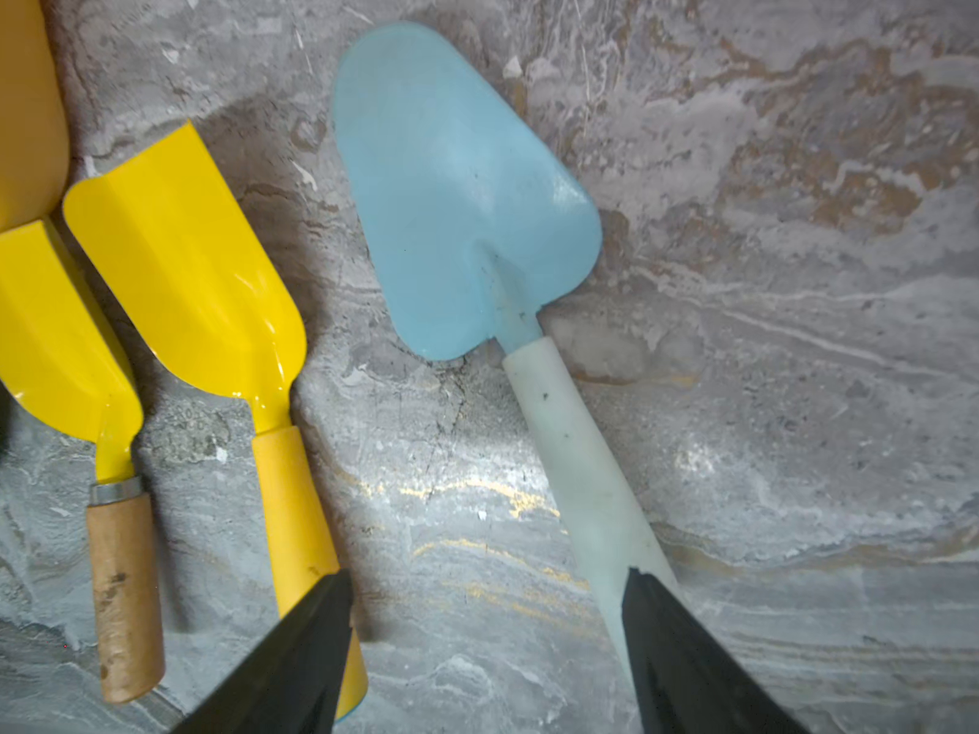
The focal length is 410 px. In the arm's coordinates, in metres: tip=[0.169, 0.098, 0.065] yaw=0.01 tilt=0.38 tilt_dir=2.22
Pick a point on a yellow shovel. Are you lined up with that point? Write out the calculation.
Yellow shovel: at (157, 222)
Where the gripper would land: (531, 482)
Gap right in the picture ≈ -0.141 m
Gap up in the picture ≈ 0.087 m
Picture right, in the arm's axes = (cos(yaw), sin(yaw)) = (cos(0.01), sin(0.01)) = (1.000, 0.010)
Picture up, in the arm's axes = (-sin(yaw), cos(yaw)) = (-0.010, 1.000)
Move = gap right × picture right + gap up × picture up = -0.141 × (1.000, 0.010) + 0.087 × (-0.010, 1.000) = (-0.142, 0.086) m
New position = tip + move = (0.169, 0.098) + (-0.142, 0.086) = (0.027, 0.184) m
Distance to move = √((-0.142)² + 0.086²) = 0.166 m
Lined up (within 0.02 m)? 0.166 ≥ 0.02, so no
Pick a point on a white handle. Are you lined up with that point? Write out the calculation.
White handle: at (602, 515)
Where the gripper would land: (531, 482)
Gap right in the picture ≈ 0.025 m
Gap up in the picture ≈ 0.005 m (as if seen from straight overhead; perspective puts the point's pixel below the landing spot)
Picture right, in the arm's axes = (cos(yaw), sin(yaw)) = (cos(0.01), sin(0.01)) = (1.000, 0.010)
Picture up, in the arm's axes = (-sin(yaw), cos(yaw)) = (-0.010, 1.000)
Move = gap right × picture right + gap up × picture up = 0.025 × (1.000, 0.010) + 0.005 × (-0.010, 1.000) = (0.025, 0.005) m
New position = tip + move = (0.169, 0.098) + (0.025, 0.005) = (0.194, 0.103) m
Distance to move = √(0.025² + 0.005²) = 0.025 m
Lined up (within 0.02 m)? 0.025 ≥ 0.02, so no
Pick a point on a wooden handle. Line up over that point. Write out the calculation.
Wooden handle: at (120, 533)
Where the gripper would land: (531, 482)
Gap right in the picture ≈ -0.180 m
Gap up in the picture ≈ -0.036 m
Picture right, in the arm's axes = (cos(yaw), sin(yaw)) = (cos(0.01), sin(0.01)) = (1.000, 0.010)
Picture up, in the arm's axes = (-sin(yaw), cos(yaw)) = (-0.010, 1.000)
Move = gap right × picture right + gap up × picture up = -0.180 × (1.000, 0.010) + (-0.036) × (-0.010, 1.000) = (-0.180, -0.038) m
New position = tip + move = (0.169, 0.098) + (-0.180, -0.038) = (-0.011, 0.060) m
Distance to move = √((-0.180)² + (-0.038)²) = 0.184 m
Already lined up (within 0.02 m)? 0.184 ≥ 0.02, so no
